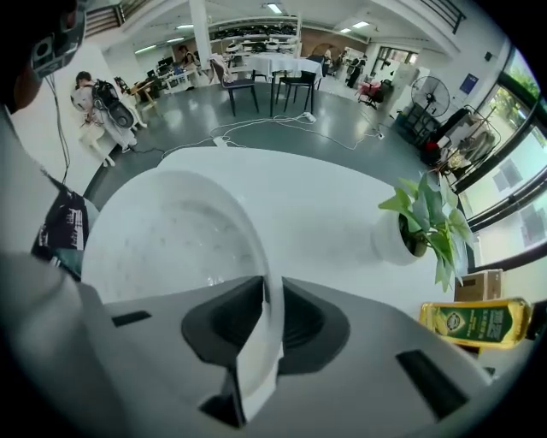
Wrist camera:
**Now find how far pixel (327, 157) is from pixel (220, 118). (Unit: feet) A rough figure will do. Reply in plain English.**
Straight line: 5 ft.

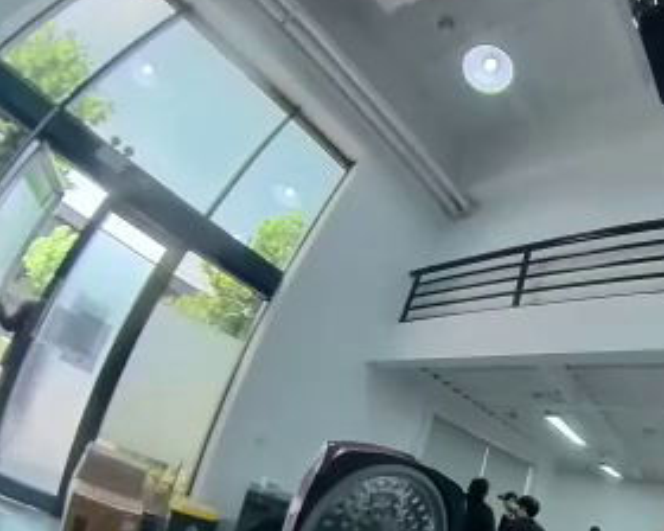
**Now find how far pixel (420, 167) is from pixel (589, 290). (Unit: feet) A rough figure will do. Reply in plain English.**
Straight line: 9 ft.

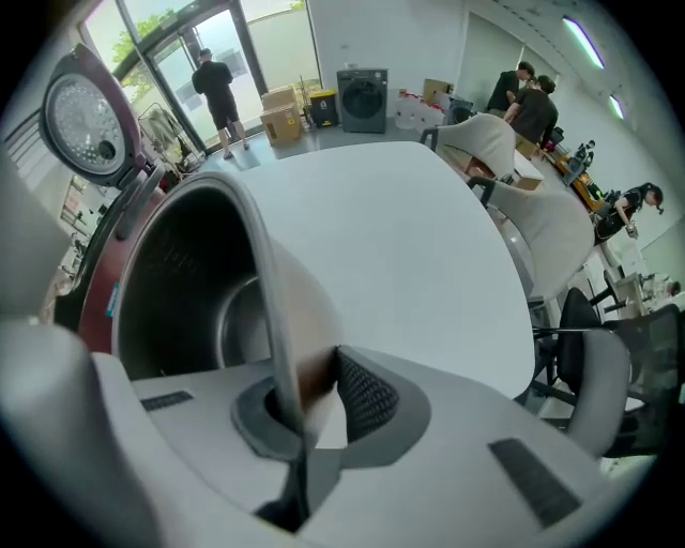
**Now find how far pixel (298, 156) is from pixel (408, 226). (Unit: feet) A rough figure will do. Reply in plain English.**
Straight line: 1 ft.

